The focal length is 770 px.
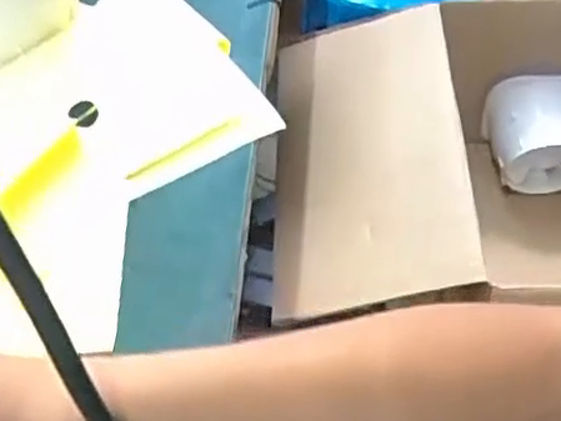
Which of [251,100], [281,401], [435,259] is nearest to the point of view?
[281,401]

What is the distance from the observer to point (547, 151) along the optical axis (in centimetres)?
94.6

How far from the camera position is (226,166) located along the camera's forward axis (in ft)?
1.543

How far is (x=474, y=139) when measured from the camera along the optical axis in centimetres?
107.2

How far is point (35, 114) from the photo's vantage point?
0.573 meters

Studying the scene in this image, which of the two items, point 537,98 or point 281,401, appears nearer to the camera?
point 281,401

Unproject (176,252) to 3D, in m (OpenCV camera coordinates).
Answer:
(-0.056, 0.023, 0.442)

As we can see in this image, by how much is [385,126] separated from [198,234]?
35.6cm

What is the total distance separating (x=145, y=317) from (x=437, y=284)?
0.347m

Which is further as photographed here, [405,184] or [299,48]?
[299,48]

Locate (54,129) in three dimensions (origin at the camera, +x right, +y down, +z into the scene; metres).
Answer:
(-0.160, -0.059, 0.578)

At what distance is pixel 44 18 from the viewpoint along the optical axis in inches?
20.36

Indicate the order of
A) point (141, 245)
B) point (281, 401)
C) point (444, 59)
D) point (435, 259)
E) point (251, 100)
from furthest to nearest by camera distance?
1. point (444, 59)
2. point (435, 259)
3. point (251, 100)
4. point (141, 245)
5. point (281, 401)

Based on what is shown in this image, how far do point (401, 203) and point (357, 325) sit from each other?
41.6cm

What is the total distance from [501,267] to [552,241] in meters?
0.076

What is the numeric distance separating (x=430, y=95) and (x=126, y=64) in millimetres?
320

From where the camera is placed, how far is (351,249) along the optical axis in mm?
722

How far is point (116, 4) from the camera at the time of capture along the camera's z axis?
547 millimetres

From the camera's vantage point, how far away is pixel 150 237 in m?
0.447

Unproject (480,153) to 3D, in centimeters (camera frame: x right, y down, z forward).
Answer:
(28.4, -8.1, 106.1)

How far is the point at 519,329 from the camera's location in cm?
32.6

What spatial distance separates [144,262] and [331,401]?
0.182 meters

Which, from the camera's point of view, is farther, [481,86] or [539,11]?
[481,86]
